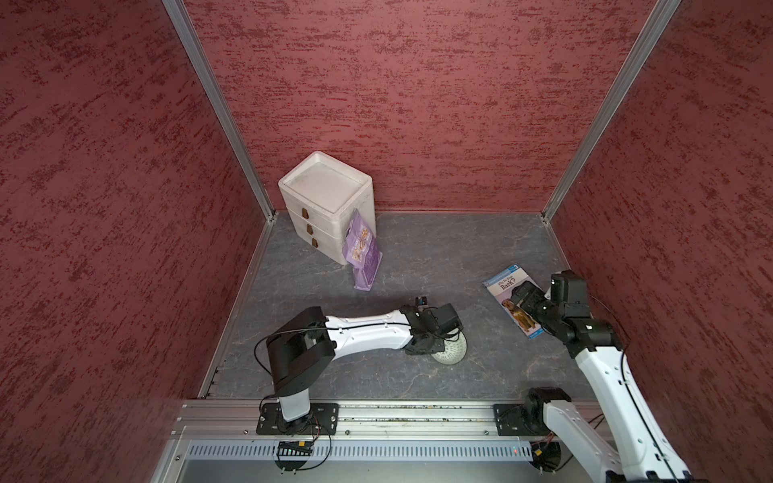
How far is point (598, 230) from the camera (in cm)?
98.2
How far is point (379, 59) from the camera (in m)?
0.81
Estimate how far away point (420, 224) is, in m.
1.20
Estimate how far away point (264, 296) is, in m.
0.98
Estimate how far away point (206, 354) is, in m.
0.87
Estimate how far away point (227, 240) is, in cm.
96.9
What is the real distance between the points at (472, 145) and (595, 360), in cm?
75.7
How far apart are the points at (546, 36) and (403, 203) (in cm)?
70.4
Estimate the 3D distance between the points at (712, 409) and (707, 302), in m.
0.23
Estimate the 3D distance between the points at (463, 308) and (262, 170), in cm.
89.0
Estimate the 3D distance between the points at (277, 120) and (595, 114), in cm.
102.5
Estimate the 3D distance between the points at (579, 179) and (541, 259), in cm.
32.4
